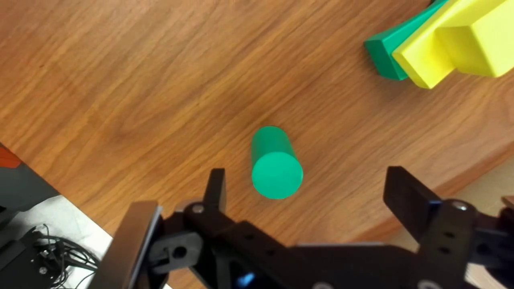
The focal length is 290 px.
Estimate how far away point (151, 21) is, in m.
0.200
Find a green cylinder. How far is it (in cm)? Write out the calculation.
Location: (277, 171)
Endpoints: (252, 163), (298, 162)
Apparent span = √((298 - 252)² + (163 - 162)²) = 46 px
Real span ≈ 2.6 cm
Depth = focal length · real span / apparent span = 290 · 2.6 / 46 = 16.4 cm
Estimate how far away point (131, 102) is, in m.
0.216
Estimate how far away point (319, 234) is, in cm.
25.1
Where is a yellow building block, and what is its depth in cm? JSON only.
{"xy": [463, 40], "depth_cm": 14.7}
